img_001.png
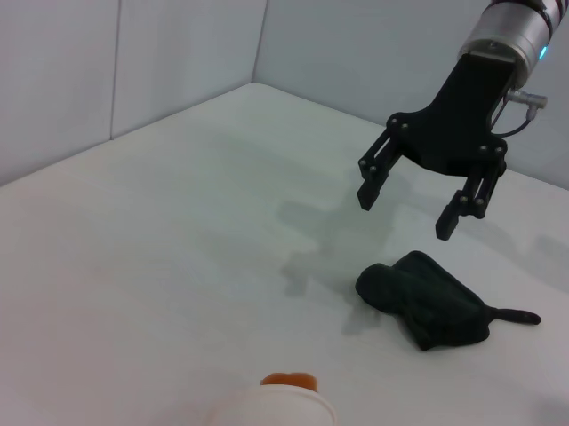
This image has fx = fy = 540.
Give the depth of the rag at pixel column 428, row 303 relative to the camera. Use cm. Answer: Estimated at 45 cm.
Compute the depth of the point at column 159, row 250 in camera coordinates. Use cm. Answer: Looks like 48 cm.
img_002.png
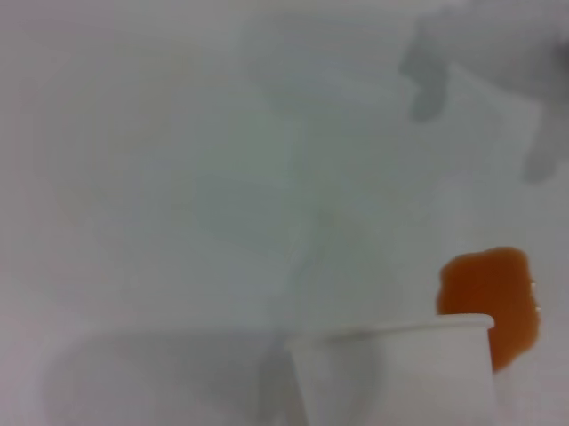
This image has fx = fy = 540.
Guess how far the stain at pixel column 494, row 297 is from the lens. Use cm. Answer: Close to 24 cm.
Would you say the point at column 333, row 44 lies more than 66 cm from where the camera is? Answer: No.
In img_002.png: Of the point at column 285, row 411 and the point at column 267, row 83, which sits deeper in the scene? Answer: That would be the point at column 267, row 83.
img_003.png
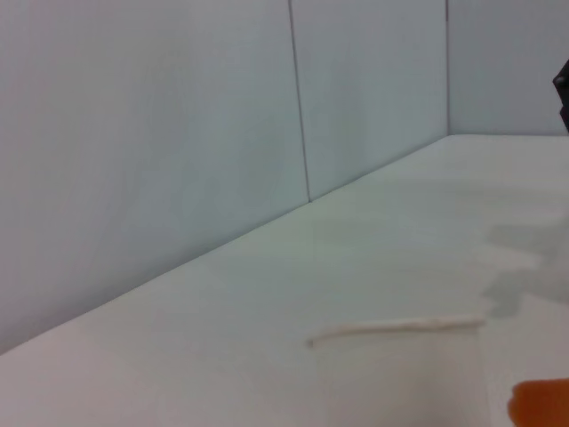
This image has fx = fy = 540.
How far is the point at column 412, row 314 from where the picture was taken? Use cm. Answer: Somewhere near 37 cm.
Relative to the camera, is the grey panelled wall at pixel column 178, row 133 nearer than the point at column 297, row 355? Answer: No.
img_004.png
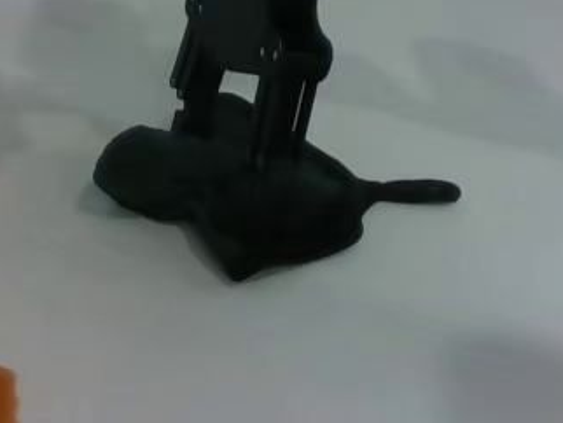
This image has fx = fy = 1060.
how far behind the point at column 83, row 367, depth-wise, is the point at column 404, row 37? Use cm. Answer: Just about 30 cm.
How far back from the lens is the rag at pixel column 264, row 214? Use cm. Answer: Maybe 45 cm.
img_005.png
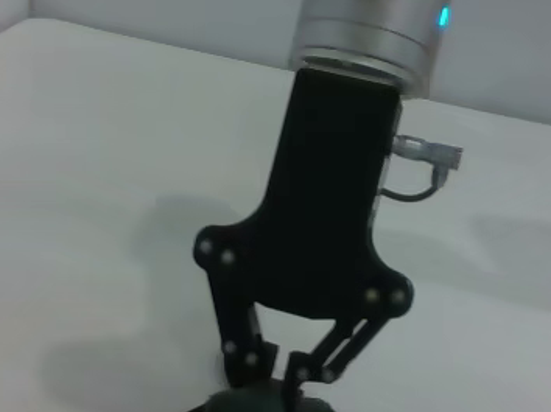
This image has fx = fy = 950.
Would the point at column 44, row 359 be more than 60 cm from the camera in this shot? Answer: No.
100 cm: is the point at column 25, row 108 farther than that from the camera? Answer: No.
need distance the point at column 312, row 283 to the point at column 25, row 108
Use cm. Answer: About 44 cm.
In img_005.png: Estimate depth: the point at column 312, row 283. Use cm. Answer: 35 cm.
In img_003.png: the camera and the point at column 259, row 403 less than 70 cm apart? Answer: Yes.
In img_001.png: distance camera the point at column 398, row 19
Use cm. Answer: It's roughly 83 cm from the lens.
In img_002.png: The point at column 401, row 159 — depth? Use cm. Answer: The camera is 27 cm from the point at column 401, row 159.
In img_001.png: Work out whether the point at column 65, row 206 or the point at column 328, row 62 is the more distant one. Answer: The more distant is the point at column 328, row 62.
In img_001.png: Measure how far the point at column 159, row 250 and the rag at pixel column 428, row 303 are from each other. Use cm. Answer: Roughly 23 cm.
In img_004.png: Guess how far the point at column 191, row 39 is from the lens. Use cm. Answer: The camera is 47 cm from the point at column 191, row 39.
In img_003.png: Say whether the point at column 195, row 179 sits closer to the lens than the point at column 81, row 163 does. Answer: No.
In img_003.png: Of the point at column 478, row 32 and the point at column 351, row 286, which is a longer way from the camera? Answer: I'd go with the point at column 478, row 32.
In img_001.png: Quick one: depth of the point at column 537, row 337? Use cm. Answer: Its depth is about 49 cm.
